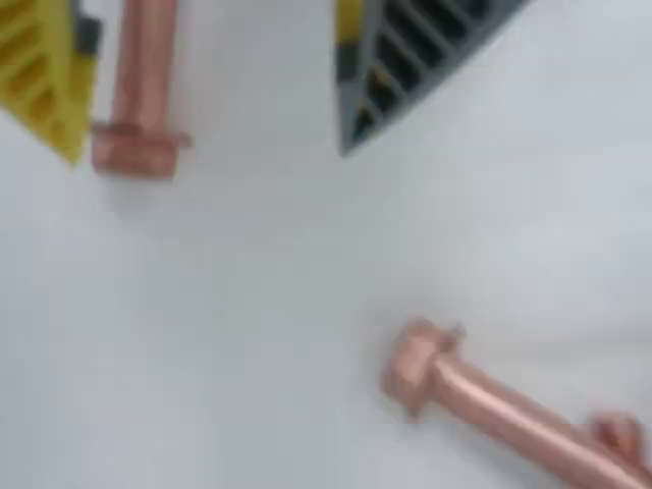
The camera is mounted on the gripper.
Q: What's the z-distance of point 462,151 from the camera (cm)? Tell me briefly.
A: Approximately 21.9 cm.
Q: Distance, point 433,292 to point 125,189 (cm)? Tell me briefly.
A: 15.8 cm
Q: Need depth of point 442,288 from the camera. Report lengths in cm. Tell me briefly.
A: The depth is 20.1 cm.
